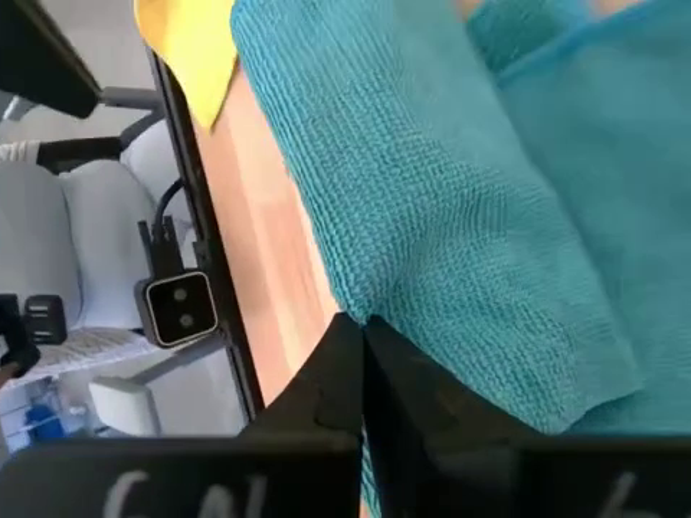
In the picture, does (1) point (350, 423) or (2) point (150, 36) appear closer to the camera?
(1) point (350, 423)

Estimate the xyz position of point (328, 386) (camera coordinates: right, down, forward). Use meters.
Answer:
(-0.003, 0.019, 0.070)

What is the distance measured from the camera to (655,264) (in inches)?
5.59

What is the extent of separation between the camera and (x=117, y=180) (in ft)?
2.89

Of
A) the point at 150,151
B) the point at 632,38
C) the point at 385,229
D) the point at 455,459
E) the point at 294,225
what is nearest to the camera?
the point at 455,459

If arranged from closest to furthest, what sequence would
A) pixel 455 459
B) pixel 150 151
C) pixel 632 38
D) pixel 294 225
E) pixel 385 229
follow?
pixel 455 459
pixel 385 229
pixel 632 38
pixel 294 225
pixel 150 151

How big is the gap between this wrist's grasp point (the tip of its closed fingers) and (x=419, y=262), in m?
0.02

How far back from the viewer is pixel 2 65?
14.8 centimetres

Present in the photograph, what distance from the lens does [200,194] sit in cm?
32.2

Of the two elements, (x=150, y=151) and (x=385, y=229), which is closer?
(x=385, y=229)

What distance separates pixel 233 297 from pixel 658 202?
260mm

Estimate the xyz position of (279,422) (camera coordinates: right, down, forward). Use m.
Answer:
(-0.009, 0.021, 0.060)

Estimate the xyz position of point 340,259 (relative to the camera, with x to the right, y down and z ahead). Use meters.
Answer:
(-0.001, 0.000, 0.107)

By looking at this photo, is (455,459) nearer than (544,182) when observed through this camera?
Yes

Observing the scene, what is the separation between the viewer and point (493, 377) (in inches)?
4.34

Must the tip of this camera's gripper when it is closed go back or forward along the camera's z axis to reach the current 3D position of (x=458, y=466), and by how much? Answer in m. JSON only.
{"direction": "back", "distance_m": 0.062}

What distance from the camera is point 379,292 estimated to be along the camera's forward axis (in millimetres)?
107

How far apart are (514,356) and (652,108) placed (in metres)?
0.08

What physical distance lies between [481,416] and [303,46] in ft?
0.33

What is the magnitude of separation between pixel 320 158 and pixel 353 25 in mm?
37

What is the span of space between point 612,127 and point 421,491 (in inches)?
5.00

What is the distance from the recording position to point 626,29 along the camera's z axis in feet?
0.43

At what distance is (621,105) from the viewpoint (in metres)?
0.14

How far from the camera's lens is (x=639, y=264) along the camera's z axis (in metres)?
0.14

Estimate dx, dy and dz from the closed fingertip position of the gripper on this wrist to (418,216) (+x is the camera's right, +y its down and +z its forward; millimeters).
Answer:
(12, -29, 1)

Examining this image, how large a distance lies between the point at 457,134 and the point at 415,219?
1.13 inches

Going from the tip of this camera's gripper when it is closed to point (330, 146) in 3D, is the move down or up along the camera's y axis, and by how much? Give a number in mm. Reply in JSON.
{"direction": "up", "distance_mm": 46}
